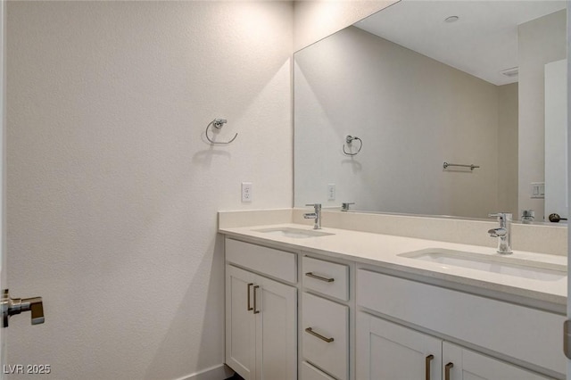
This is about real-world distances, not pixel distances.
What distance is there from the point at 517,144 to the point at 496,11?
1.75 feet

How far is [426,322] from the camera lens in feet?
3.33

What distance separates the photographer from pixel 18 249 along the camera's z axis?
1.44 meters

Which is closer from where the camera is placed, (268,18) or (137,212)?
(137,212)

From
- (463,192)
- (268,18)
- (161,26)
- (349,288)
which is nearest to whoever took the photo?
(349,288)

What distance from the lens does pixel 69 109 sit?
5.08 feet

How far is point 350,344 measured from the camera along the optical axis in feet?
4.07

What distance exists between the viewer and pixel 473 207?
1473mm

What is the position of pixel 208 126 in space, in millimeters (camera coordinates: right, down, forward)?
(-409, -338, 1924)

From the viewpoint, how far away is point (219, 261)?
6.49 feet

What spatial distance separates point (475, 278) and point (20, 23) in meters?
1.84

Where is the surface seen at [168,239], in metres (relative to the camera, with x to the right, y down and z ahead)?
(-0.58, 0.25, 1.80)

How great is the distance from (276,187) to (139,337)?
1.07 metres

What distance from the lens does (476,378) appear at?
92 centimetres

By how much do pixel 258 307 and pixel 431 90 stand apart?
128 centimetres

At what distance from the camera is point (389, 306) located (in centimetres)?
111

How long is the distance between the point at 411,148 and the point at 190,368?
1566 millimetres

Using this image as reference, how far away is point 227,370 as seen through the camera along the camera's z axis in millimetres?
1975

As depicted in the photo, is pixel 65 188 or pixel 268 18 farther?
pixel 268 18

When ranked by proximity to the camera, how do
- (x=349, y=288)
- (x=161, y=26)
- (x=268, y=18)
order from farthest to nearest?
(x=268, y=18) > (x=161, y=26) > (x=349, y=288)

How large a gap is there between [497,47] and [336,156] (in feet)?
3.14

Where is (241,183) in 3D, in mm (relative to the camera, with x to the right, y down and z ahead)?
(-249, -38, 2049)

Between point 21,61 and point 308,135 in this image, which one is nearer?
point 21,61
